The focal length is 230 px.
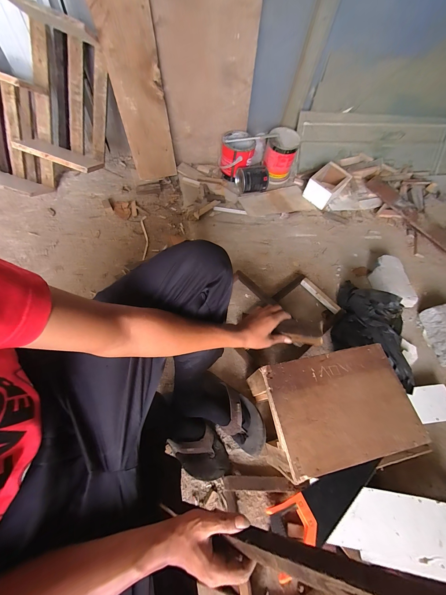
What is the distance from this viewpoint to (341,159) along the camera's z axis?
1.19m

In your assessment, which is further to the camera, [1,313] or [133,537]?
[133,537]

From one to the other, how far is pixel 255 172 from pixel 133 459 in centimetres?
108.8

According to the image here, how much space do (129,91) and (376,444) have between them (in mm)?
1312

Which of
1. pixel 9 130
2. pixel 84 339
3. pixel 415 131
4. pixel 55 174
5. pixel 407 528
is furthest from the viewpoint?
pixel 415 131

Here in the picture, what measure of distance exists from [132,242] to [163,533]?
0.90 m

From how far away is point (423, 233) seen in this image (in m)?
1.08

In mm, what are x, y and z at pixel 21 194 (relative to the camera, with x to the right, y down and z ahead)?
(-818, -418, 930)

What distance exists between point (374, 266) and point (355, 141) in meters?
0.75

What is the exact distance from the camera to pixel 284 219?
1057 millimetres

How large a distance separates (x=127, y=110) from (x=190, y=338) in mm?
986

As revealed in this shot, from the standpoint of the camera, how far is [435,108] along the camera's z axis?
1147 millimetres

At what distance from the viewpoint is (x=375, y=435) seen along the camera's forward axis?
49.3 cm

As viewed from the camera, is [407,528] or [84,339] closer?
[84,339]

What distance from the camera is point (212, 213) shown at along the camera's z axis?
1.02 m

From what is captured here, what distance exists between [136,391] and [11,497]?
0.600 feet

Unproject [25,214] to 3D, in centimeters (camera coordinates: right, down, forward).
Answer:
(-84.6, -35.7, 98.2)

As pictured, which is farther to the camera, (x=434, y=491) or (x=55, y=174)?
(x=55, y=174)

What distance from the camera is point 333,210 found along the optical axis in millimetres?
1121

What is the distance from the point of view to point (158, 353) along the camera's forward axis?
0.38m

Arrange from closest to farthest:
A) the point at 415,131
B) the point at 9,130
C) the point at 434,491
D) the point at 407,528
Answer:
the point at 407,528 → the point at 434,491 → the point at 9,130 → the point at 415,131

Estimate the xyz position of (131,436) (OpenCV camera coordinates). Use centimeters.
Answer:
(-15.5, 23.5, 38.8)

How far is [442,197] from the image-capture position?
122.8 centimetres
